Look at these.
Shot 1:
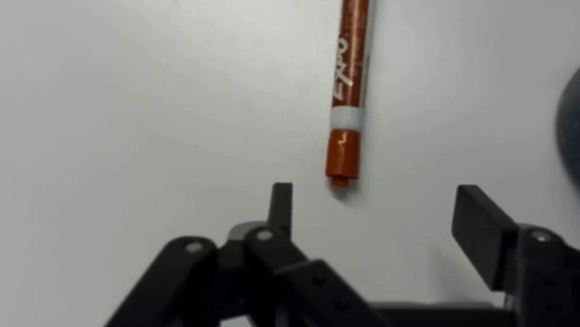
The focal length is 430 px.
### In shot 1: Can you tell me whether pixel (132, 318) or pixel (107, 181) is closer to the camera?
pixel (132, 318)

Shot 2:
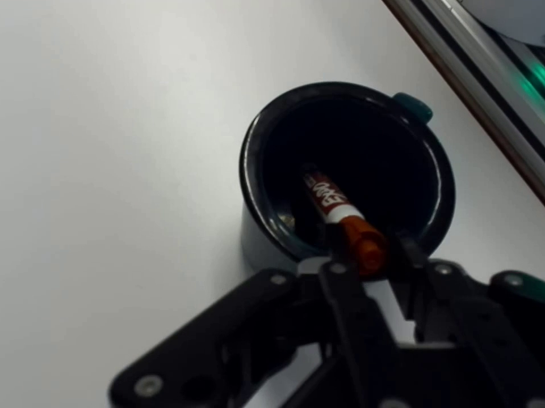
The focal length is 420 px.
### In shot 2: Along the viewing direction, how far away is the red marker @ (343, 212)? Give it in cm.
18.9 cm

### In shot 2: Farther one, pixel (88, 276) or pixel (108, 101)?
pixel (108, 101)

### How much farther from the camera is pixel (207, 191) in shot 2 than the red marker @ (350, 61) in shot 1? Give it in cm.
6.8 cm

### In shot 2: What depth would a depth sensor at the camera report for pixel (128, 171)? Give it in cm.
28.2 cm

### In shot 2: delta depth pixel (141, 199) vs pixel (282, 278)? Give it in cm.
15.5 cm

